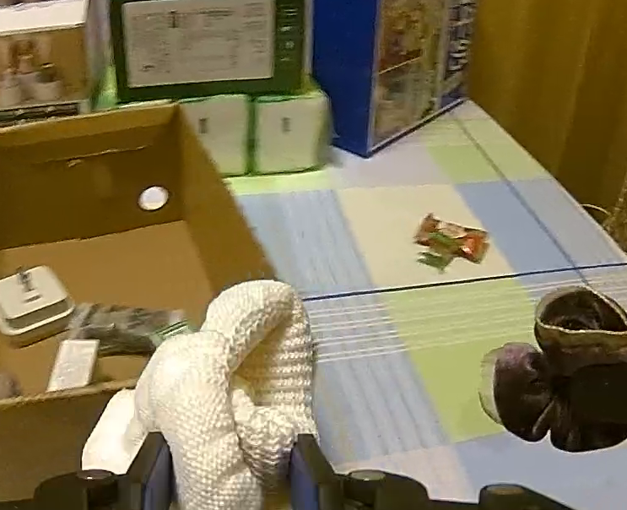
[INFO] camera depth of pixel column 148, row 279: 547 millimetres
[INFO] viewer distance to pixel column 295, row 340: 183 millimetres
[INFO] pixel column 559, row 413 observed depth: 197 millimetres
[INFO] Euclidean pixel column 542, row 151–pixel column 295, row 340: 1052 millimetres
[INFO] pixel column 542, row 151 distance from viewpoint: 1115 millimetres
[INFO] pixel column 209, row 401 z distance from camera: 138 millimetres
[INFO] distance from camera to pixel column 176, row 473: 130 millimetres
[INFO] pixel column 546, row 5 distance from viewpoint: 940 millimetres
